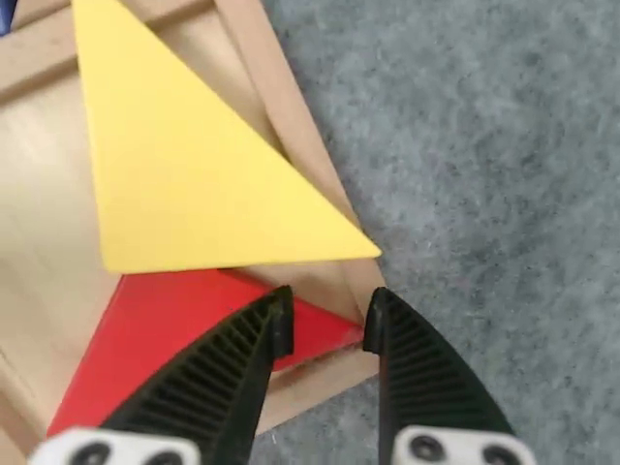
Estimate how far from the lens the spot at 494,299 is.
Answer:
14.3 centimetres
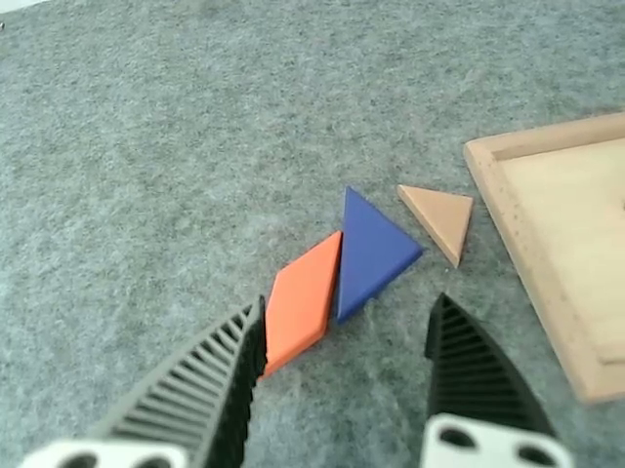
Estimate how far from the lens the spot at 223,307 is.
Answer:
19.6 centimetres
